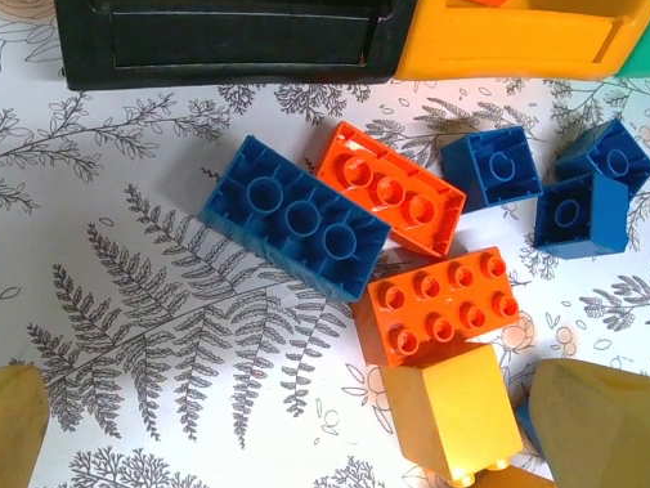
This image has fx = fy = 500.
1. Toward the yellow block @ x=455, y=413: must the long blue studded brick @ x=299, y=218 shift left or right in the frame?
Right.
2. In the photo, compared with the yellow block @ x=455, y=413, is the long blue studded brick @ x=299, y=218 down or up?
Up.
